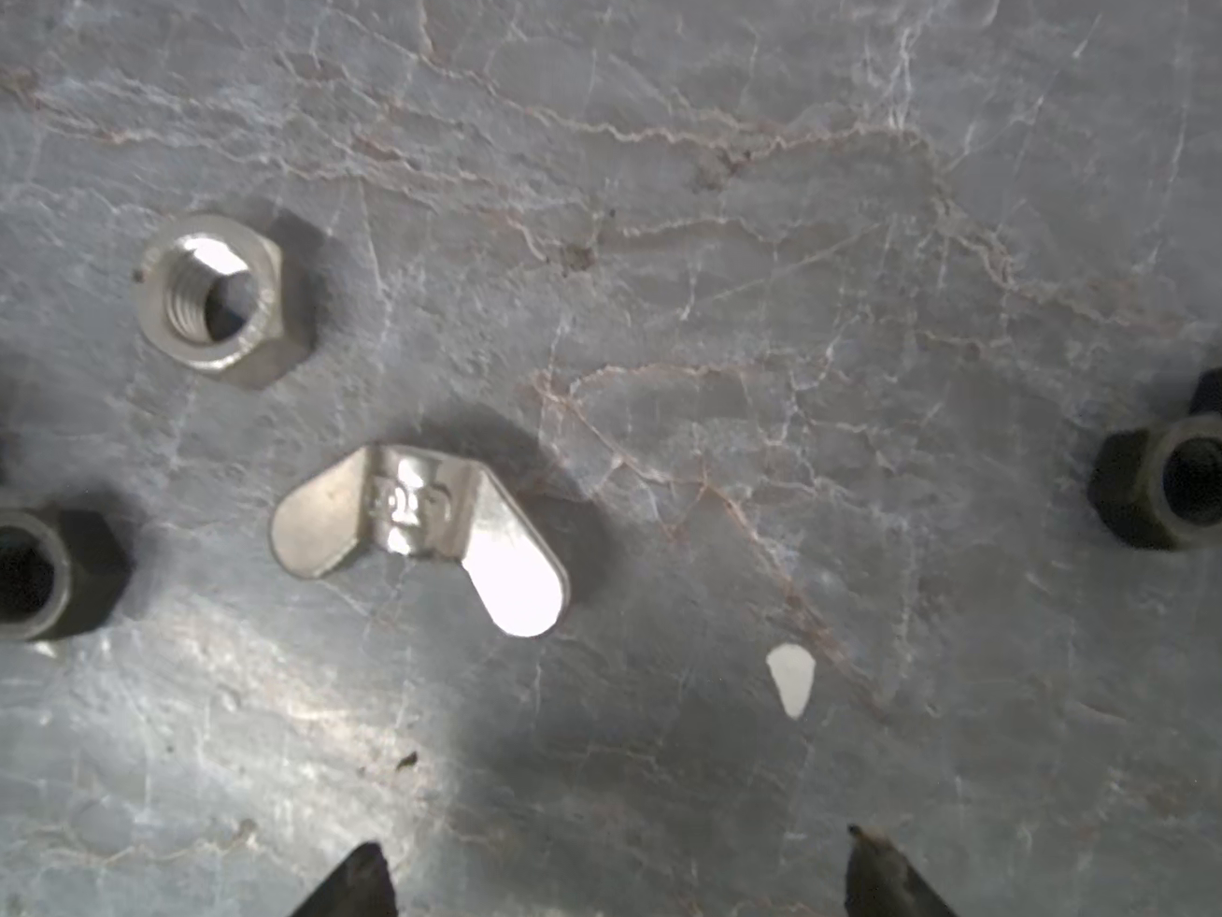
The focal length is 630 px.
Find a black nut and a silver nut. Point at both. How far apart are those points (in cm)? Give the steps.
Black nut: pixel (35, 566), depth ≈ 10.9 cm
Silver nut: pixel (221, 293), depth ≈ 11.4 cm
Gap in the image plane ≈ 5.4 cm
Depth gap = 11.4 - 10.9 = 0.5 cm
Total distance = √(gap in the image plane² + depth gap²) = √(5.4² + 0.5²) = 5.4 cm
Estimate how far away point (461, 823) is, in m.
0.116
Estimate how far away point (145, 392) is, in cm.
11.4
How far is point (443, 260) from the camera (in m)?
0.116
